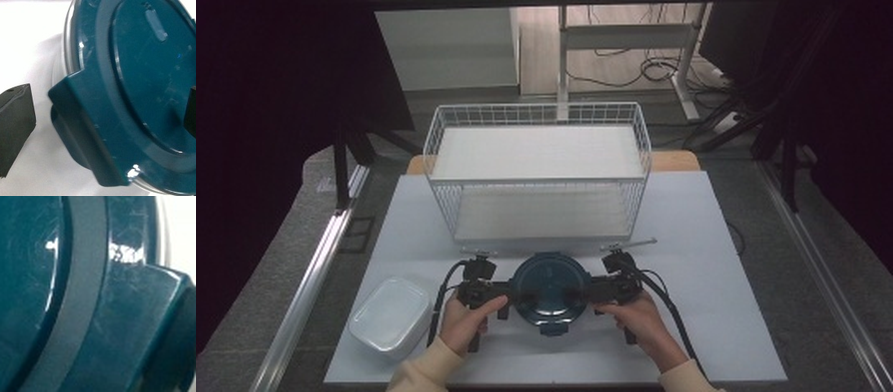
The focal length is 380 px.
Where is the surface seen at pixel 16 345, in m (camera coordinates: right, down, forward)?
(-0.018, 0.011, 0.080)

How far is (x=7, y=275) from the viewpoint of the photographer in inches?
3.44

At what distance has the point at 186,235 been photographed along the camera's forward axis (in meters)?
0.157

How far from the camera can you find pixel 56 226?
8.6cm

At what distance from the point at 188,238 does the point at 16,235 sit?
0.278 ft

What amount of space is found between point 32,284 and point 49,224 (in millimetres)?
15

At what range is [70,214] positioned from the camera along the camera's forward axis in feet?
0.287

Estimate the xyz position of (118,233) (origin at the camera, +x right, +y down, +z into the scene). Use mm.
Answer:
(4, -12, 81)

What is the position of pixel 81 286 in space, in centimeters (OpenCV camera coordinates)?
(-0.4, -0.2, 8.1)

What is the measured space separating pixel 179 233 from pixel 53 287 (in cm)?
8.9

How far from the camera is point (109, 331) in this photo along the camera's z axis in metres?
0.074

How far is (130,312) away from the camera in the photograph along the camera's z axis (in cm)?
7.3

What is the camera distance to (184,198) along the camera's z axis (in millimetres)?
162

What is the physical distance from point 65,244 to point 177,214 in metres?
0.088

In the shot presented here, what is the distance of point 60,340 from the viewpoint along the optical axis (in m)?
0.078

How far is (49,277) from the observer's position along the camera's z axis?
8.2 centimetres

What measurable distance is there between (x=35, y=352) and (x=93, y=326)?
0.014 meters
